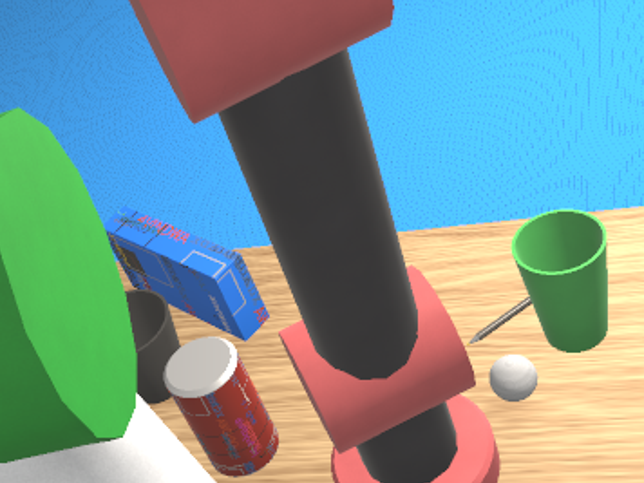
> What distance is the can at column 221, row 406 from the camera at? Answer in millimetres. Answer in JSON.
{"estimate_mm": 935}
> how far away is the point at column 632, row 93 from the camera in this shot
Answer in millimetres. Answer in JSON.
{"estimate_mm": 2446}
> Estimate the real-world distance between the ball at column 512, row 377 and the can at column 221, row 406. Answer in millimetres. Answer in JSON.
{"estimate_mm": 242}
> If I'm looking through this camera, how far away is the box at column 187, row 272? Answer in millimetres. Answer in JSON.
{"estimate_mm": 1099}
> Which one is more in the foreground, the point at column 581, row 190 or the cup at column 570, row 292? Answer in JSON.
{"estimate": "cup at column 570, row 292"}
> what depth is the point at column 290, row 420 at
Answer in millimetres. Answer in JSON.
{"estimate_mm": 1034}
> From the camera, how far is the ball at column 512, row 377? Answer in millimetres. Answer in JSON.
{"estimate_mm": 954}
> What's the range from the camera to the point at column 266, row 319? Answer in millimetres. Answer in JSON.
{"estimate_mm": 1137}
